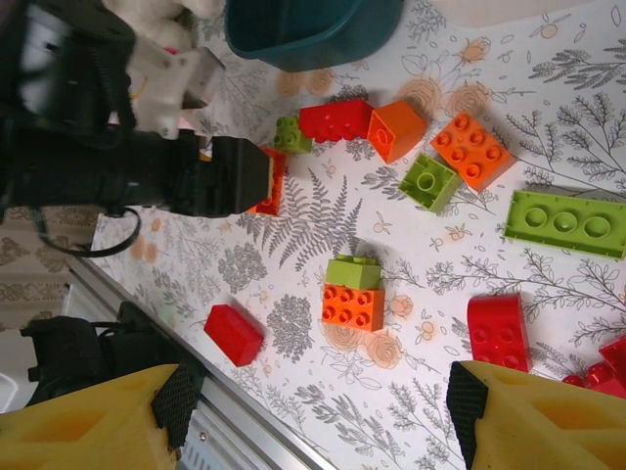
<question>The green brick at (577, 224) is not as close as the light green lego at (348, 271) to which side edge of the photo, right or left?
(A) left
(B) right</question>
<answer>(A)</answer>
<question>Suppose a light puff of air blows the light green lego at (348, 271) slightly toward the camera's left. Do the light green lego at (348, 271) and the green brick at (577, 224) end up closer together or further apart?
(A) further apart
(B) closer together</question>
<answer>(A)</answer>
